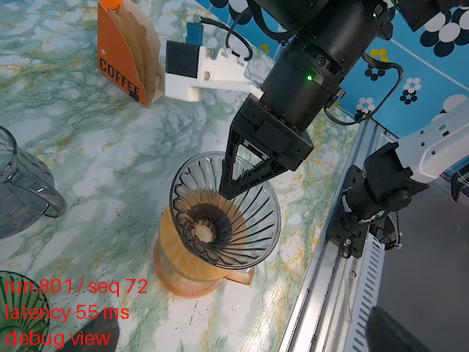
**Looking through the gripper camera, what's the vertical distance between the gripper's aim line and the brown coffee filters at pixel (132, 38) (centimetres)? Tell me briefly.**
Around 8.6 centimetres up, I think.

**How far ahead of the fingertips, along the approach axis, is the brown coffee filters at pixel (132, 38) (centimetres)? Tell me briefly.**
The brown coffee filters at pixel (132, 38): 39.3 centimetres.

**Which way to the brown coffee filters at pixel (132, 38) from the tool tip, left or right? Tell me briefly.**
Left!

